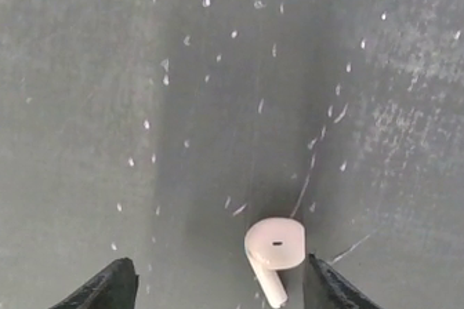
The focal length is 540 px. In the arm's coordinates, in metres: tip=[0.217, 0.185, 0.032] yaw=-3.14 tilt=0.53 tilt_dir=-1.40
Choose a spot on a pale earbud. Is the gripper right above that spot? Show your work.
Pale earbud: pixel (275, 240)
Going straight down, the gripper lands at: (227, 238)
Error right in the image ≈ 0.015 m
Error up in the image ≈ 0.004 m
Image right, in the arm's axes = (cos(yaw), sin(yaw)) = (cos(-3.14), sin(-3.14)) = (-1.000, -0.002)
Image up, in the arm's axes = (-sin(yaw), cos(yaw)) = (0.002, -1.000)
Move = error right · image right + error up · image up = 0.015 · (-1.000, -0.002) + 0.004 · (0.002, -1.000) = (-0.015, -0.004) m
Target = tip + move = (0.217, 0.185) + (-0.015, -0.004) = (0.202, 0.181) m
Distance to move = √((-0.015)² + (-0.004)²) = 0.016 m
Lined up (within 0.02 m)? 0.016 < 0.02, so yes
